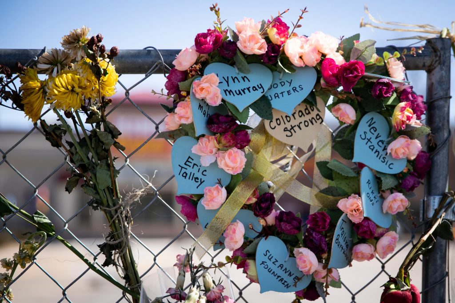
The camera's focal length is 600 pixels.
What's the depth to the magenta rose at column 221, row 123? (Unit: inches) 30.6in
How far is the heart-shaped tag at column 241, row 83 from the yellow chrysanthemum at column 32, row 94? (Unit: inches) 10.8in
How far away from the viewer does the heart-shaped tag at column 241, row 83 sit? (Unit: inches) 31.2in
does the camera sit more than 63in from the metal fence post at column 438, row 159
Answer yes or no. no
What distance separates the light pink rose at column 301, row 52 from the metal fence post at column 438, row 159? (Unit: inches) 10.6in
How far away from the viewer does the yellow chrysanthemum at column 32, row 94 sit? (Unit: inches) 30.9in
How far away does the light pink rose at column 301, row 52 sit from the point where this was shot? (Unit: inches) 31.3in
